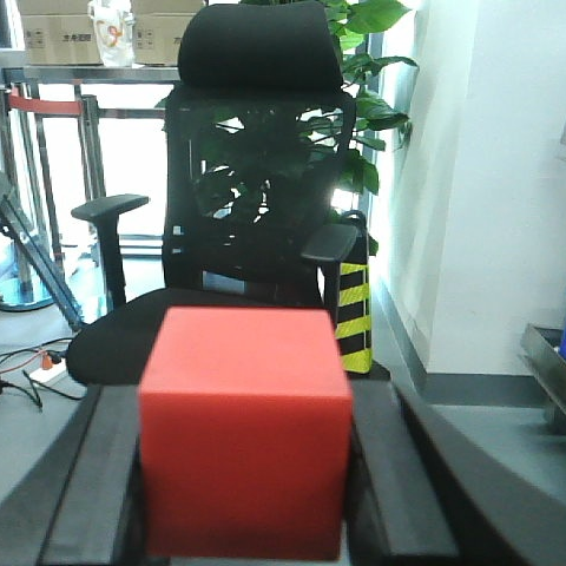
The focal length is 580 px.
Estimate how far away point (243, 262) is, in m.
1.446
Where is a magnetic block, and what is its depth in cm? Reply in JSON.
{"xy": [244, 394], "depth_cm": 8.1}
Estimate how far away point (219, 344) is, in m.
0.093
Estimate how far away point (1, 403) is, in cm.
180.7
